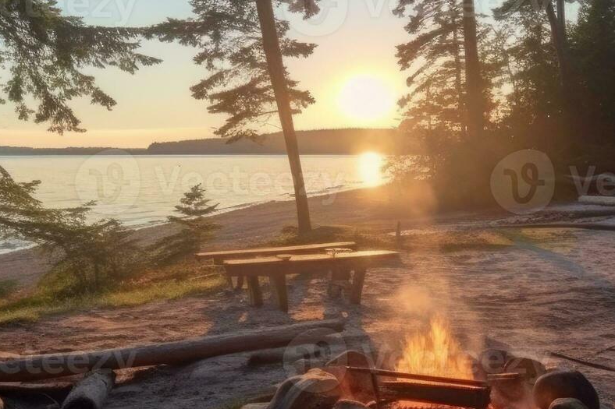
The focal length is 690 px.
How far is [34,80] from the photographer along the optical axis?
58.8ft

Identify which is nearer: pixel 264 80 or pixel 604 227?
pixel 604 227

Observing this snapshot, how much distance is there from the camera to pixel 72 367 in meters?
6.23

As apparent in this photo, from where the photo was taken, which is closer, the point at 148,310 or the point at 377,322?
the point at 377,322

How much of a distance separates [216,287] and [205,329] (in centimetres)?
329

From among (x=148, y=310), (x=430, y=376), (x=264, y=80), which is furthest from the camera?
(x=264, y=80)

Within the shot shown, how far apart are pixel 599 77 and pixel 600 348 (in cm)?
2395

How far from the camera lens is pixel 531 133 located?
1093 inches

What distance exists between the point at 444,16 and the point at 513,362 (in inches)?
1059

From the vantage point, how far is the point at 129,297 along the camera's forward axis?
36.5ft

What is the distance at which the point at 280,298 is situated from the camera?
948 centimetres

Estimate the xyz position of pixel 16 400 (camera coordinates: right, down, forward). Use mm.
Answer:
(-2407, 1643, 5977)

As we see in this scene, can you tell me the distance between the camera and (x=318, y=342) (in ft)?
22.9

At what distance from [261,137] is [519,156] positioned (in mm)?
11352

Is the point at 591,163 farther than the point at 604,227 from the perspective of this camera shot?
Yes

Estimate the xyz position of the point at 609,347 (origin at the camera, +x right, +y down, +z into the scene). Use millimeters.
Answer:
(3067, 1450, 6721)

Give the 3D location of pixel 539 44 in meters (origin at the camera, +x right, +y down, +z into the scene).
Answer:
(10.95, -7.54, 31.56)

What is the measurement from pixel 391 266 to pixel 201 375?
703cm

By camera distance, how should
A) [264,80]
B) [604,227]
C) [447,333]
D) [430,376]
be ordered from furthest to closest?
1. [264,80]
2. [604,227]
3. [447,333]
4. [430,376]

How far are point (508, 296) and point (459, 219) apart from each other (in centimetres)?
1428

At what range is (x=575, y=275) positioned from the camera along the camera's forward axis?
10.8m

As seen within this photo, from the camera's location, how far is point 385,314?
28.7 feet

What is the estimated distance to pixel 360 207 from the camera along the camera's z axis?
109 feet
